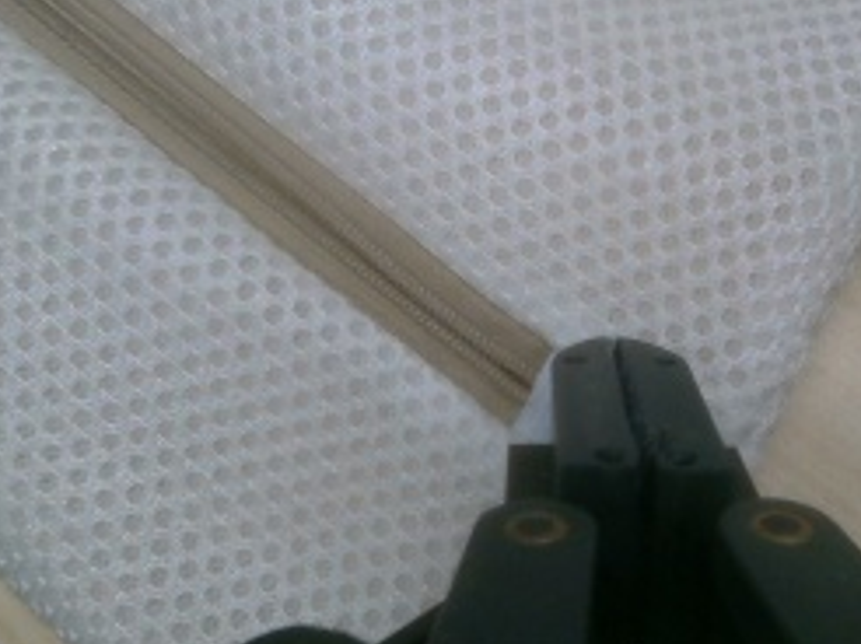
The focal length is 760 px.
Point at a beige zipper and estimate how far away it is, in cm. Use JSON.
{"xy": [330, 229], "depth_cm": 10.3}
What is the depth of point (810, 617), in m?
0.056
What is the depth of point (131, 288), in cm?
10.0
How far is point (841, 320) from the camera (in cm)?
11.1
